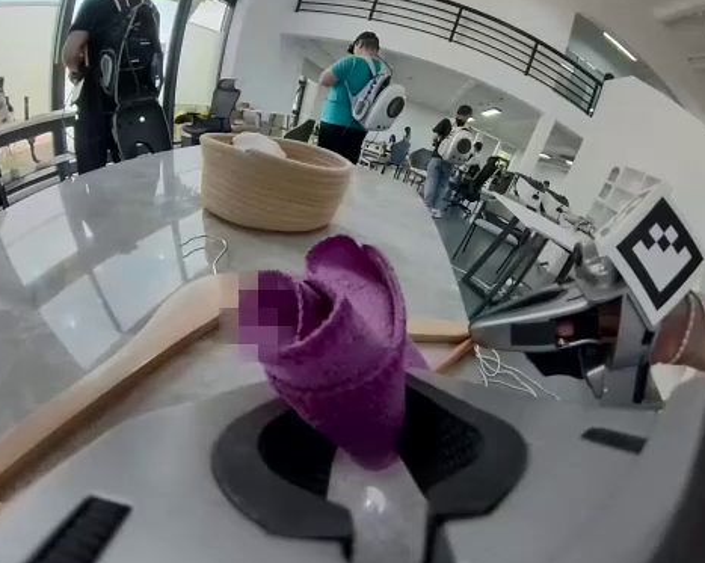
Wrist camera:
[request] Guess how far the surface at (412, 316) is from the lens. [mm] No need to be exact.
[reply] 219
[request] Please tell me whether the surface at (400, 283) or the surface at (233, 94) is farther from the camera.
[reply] surface at (233, 94)
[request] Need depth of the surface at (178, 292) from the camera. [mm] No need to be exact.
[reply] 158
